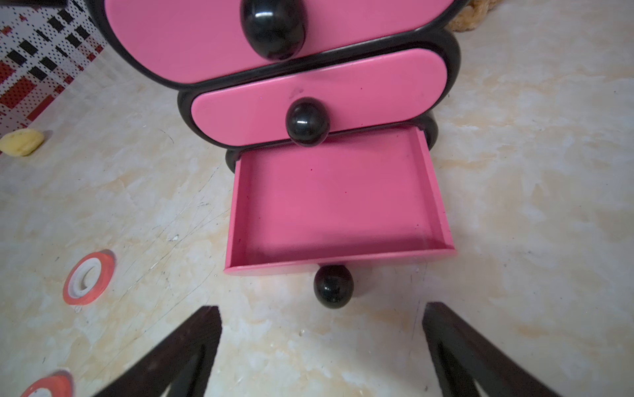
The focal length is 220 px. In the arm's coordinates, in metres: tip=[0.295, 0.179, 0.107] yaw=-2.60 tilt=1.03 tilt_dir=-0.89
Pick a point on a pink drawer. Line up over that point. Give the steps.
Pink drawer: at (379, 90)
Going straight down, the gripper lands at: (346, 332)
Error right in the image ≈ 0.041 m
Error up in the image ≈ 0.125 m
Image right, in the arm's axes = (cos(yaw), sin(yaw)) = (cos(-2.60), sin(-2.60)) = (-0.857, -0.516)
Image up, in the arm's axes = (-sin(yaw), cos(yaw)) = (0.516, -0.857)
Move = error right × image right + error up × image up = 0.041 × (-0.857, -0.516) + 0.125 × (0.516, -0.857) = (0.029, -0.128) m
Goal = tip + move = (0.295, 0.179) + (0.029, -0.128) = (0.324, 0.051) m
Distance to move = √(0.029² + (-0.128)²) = 0.131 m
Already lined up (within 0.02 m)? 0.131 ≥ 0.02, so no
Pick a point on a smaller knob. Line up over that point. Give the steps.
Smaller knob: at (307, 114)
Going straight down, the gripper lands at: (346, 332)
Error right in the image ≈ -0.007 m
Error up in the image ≈ 0.113 m
Image right, in the arm's axes = (cos(yaw), sin(yaw)) = (cos(-2.60), sin(-2.60)) = (-0.857, -0.516)
Image up, in the arm's axes = (-sin(yaw), cos(yaw)) = (0.516, -0.857)
Move = error right × image right + error up × image up = -0.007 × (-0.857, -0.516) + 0.113 × (0.516, -0.857) = (0.064, -0.093) m
Goal = tip + move = (0.295, 0.179) + (0.064, -0.093) = (0.359, 0.086) m
Distance to move = √(0.064² + (-0.093)²) = 0.113 m
Already lined up (within 0.02 m)? 0.113 ≥ 0.02, so no
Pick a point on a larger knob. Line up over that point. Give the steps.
Larger knob: at (271, 20)
Going straight down, the gripper lands at: (346, 332)
Error right in the image ≈ -0.006 m
Error up in the image ≈ 0.096 m
Image right, in the arm's axes = (cos(yaw), sin(yaw)) = (cos(-2.60), sin(-2.60)) = (-0.857, -0.516)
Image up, in the arm's axes = (-sin(yaw), cos(yaw)) = (0.516, -0.857)
Move = error right × image right + error up × image up = -0.006 × (-0.857, -0.516) + 0.096 × (0.516, -0.857) = (0.055, -0.079) m
Goal = tip + move = (0.295, 0.179) + (0.055, -0.079) = (0.350, 0.100) m
Distance to move = √(0.055² + (-0.079)²) = 0.096 m
Already lined up (within 0.02 m)? 0.096 ≥ 0.02, so no
